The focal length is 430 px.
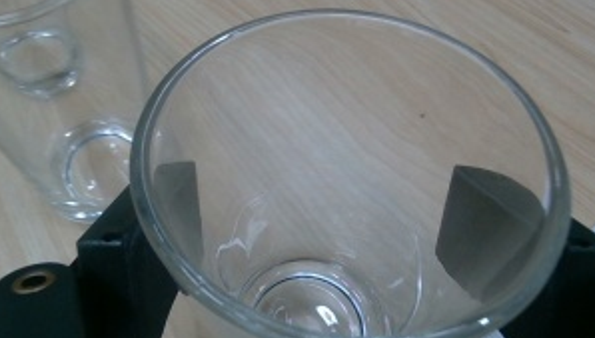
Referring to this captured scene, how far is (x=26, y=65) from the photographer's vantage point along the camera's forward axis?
11.5cm

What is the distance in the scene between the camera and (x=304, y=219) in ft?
0.51

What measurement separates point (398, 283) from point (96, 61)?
0.388 ft

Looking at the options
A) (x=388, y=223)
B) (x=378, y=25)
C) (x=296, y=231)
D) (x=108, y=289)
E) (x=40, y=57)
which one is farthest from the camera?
(x=296, y=231)

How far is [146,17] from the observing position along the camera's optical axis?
10.45 inches

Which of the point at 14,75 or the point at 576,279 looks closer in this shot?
the point at 576,279

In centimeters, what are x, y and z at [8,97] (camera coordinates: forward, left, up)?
(12.2, 8.4, 2.1)

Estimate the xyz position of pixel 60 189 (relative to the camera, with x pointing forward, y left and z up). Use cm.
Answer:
(16.6, 9.3, -0.8)

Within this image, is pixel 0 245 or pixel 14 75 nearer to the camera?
pixel 14 75

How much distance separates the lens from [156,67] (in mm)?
242

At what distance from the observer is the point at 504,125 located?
86 millimetres

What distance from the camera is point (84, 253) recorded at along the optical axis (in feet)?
0.23

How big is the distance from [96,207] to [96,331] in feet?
0.38

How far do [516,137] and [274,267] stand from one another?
0.343ft

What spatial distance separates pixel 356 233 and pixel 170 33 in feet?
0.58

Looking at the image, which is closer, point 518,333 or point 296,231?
point 518,333

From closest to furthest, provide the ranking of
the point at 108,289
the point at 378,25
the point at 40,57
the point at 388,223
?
the point at 108,289 < the point at 378,25 < the point at 40,57 < the point at 388,223

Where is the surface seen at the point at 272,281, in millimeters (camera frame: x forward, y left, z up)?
(165, 10, -43)

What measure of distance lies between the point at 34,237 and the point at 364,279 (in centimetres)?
13.9

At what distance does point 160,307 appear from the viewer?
0.272 feet

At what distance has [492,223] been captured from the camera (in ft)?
0.29

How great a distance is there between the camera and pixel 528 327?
8.0cm
